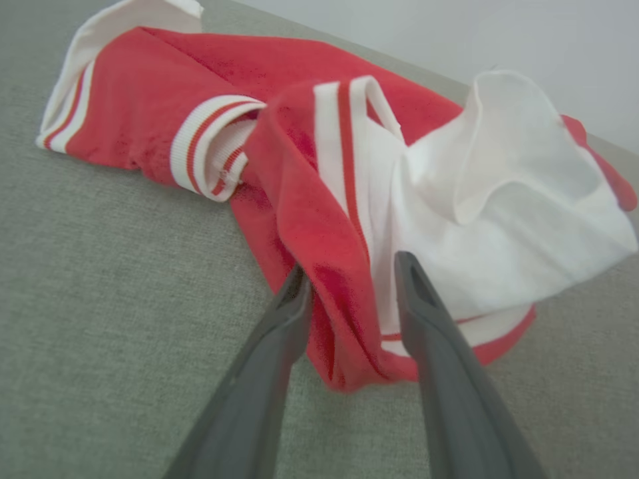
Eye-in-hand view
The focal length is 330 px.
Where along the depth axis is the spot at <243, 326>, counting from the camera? That's 13.7 centimeters.
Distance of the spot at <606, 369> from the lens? About 15.8 centimeters from the camera.
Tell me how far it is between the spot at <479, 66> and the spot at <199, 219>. Roughly 58.3 centimeters in a straight line.
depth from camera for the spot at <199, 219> Depth: 16.1 centimeters.
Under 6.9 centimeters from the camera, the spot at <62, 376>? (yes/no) no
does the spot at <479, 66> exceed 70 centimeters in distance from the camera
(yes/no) no
